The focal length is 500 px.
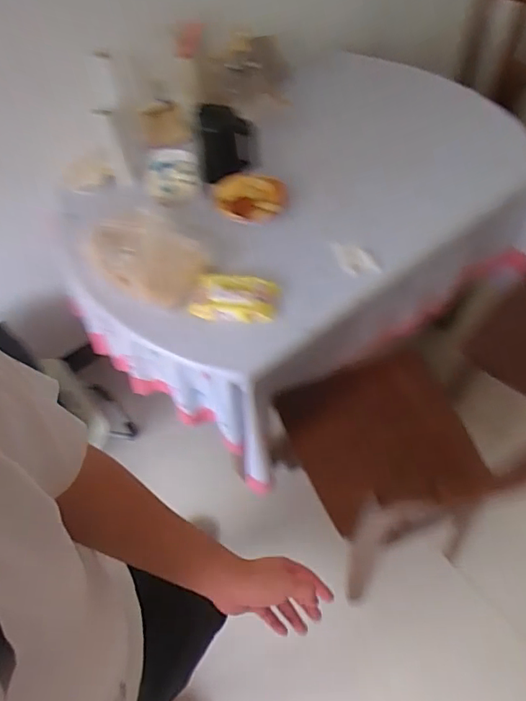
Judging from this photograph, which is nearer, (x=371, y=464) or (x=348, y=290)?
(x=348, y=290)

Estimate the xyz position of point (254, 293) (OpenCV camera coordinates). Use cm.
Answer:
(-1.9, -12.0, 104.9)

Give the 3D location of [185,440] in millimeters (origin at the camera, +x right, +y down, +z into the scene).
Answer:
(-256, 299, 1644)

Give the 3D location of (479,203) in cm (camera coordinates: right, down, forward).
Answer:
(66.7, -45.2, 152.7)

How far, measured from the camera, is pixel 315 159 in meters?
1.412

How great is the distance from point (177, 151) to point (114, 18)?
28.8 cm

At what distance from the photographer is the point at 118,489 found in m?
0.548

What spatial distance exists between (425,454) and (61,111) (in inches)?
45.46

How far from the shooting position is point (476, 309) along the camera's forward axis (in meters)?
1.730

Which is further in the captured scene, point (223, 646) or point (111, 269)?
point (223, 646)

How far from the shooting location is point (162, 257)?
1.097m

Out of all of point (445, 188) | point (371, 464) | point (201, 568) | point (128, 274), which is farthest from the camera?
point (445, 188)

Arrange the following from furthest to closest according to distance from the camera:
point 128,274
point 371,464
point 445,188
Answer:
point 445,188, point 371,464, point 128,274

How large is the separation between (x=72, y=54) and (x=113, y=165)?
0.247 meters

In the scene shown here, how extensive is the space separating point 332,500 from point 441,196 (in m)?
0.984

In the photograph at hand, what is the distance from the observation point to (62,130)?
3.782ft

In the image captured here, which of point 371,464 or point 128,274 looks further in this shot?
point 371,464

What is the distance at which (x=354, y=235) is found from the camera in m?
1.622

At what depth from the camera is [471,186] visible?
4.914 ft

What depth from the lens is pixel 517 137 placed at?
1384 millimetres

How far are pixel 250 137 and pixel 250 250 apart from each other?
0.272 metres

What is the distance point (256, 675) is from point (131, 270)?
140.1 cm

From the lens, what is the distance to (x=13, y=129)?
1.178 metres
